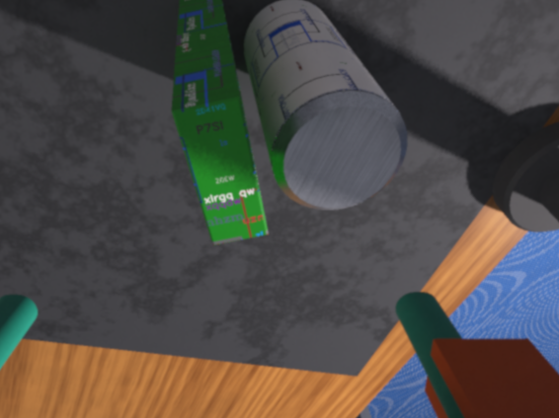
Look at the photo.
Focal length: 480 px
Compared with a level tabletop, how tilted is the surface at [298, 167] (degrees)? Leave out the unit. 0
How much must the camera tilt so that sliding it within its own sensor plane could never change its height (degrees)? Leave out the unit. 38
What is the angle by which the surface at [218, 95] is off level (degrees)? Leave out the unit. 90
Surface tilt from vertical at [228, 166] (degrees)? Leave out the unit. 90
